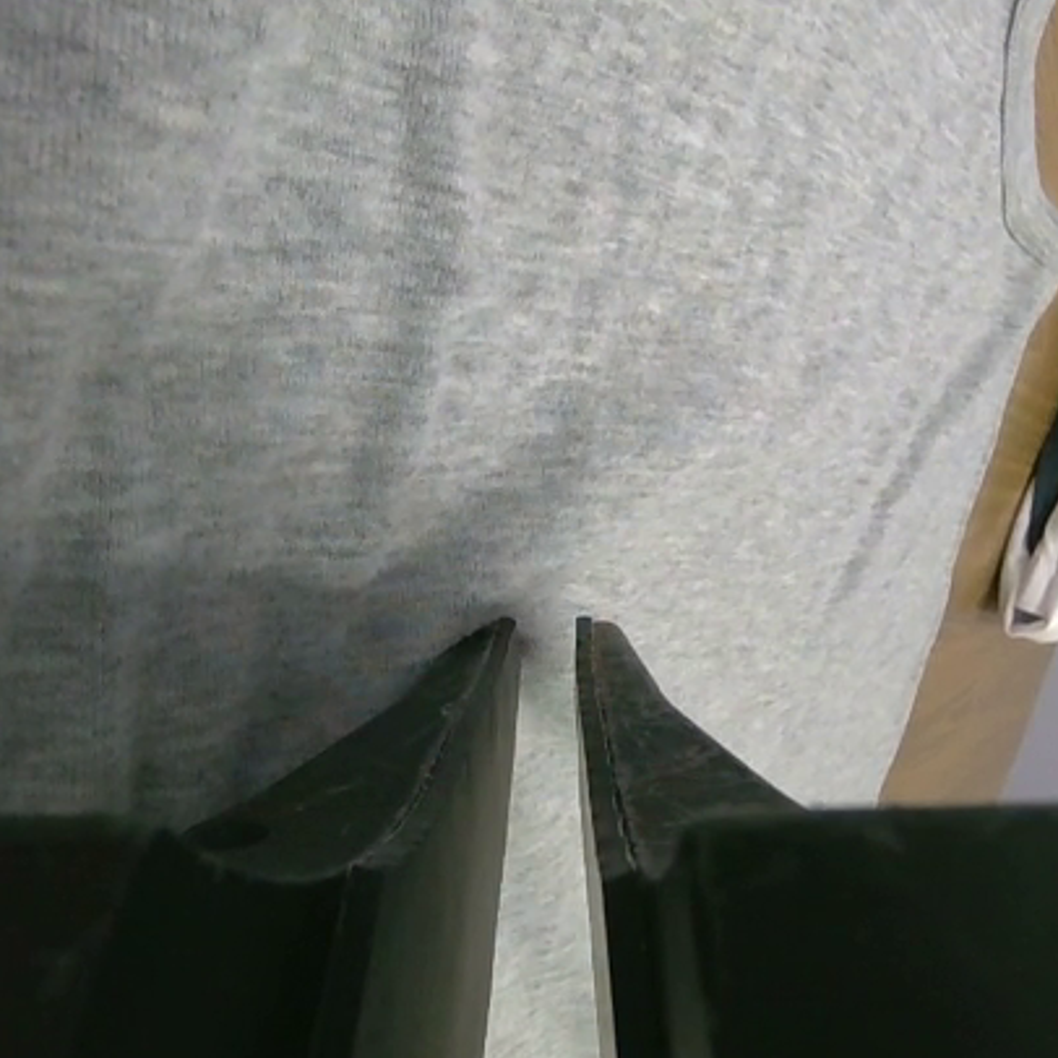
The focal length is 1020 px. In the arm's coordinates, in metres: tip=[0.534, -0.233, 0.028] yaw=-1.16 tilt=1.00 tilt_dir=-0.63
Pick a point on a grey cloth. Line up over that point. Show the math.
Grey cloth: at (282, 285)
Spot straight below the gripper: (507, 619)
Error right in the image ≈ -0.033 m
Error up in the image ≈ 0.056 m
Image right, in the arm's axes = (cos(yaw), sin(yaw)) = (cos(-1.16), sin(-1.16)) = (0.399, -0.917)
Image up, in the arm's axes = (-sin(yaw), cos(yaw)) = (0.917, 0.399)
Move = error right × image right + error up × image up = -0.033 × (0.399, -0.917) + 0.056 × (0.917, 0.399) = (0.038, 0.053) m
Target = tip + move = (0.534, -0.233) + (0.038, 0.053) = (0.572, -0.180) m
Length of the move = √(0.038² + 0.053²) = 0.065 m
Lined up before moving (within 0.02 m)? 0.065 ≥ 0.02, so no
